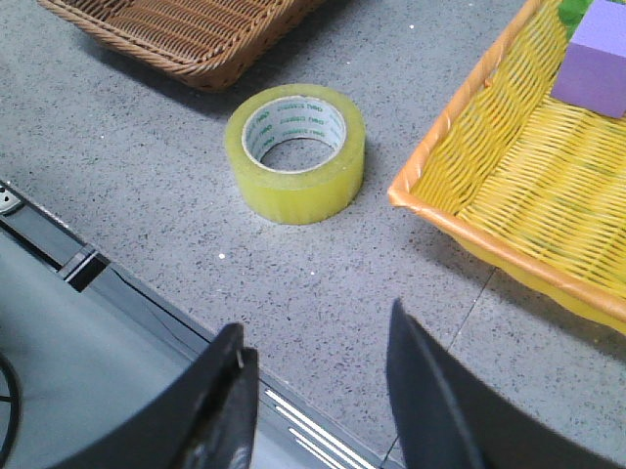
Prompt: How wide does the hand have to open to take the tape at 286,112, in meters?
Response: roughly 0.103 meters

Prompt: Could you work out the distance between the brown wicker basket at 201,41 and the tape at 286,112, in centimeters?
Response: roughly 15.7 centimeters

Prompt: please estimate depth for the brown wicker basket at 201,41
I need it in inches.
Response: roughly 19.6 inches

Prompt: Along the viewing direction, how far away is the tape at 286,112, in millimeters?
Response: roughly 409 millimeters

